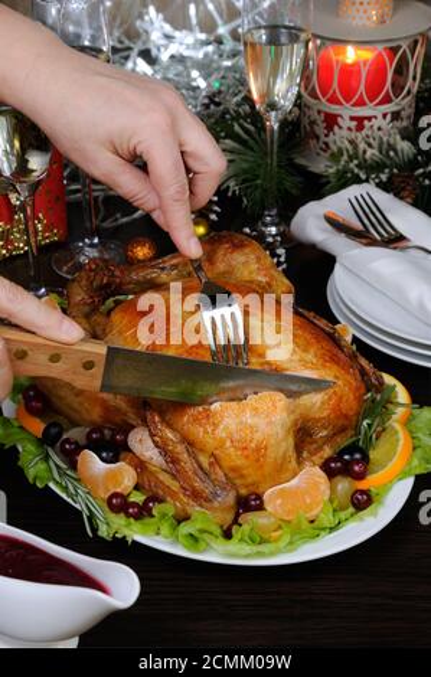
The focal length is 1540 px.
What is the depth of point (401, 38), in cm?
169.7
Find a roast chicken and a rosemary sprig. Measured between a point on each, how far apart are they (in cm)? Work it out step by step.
Roast chicken: at (218, 429), depth ~ 117.6 cm
Rosemary sprig: at (77, 493), depth ~ 119.3 cm
Difference across the image ~ 12.0 cm
Depth difference = 119.3 - 117.6 = 1.7 cm
Straight-line distance = sqrt(difference across the image**2 + depth difference**2) = sqrt(12.0**2 + 1.7**2) = 12.1 cm
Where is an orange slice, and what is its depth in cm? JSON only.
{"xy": [388, 457], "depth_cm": 122.8}
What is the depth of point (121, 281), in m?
1.35
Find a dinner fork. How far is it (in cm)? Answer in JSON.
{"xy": [221, 320], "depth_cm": 122.2}
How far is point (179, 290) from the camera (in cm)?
128.1
